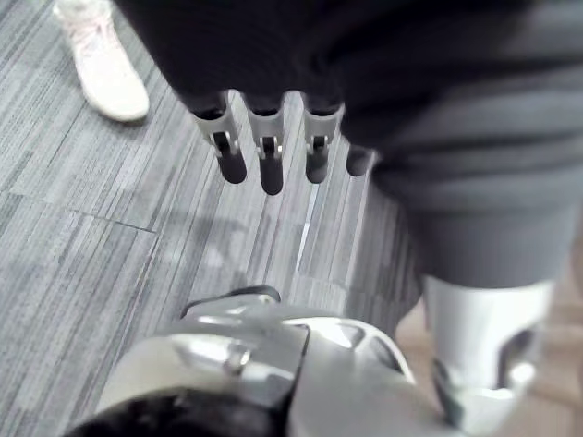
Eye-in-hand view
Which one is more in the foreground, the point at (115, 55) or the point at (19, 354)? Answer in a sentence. That's the point at (19, 354).
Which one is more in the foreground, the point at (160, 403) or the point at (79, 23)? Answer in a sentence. That's the point at (160, 403).
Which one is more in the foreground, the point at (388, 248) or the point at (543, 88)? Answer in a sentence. That's the point at (543, 88).
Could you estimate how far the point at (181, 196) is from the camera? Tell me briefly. Estimated at 57.7cm.
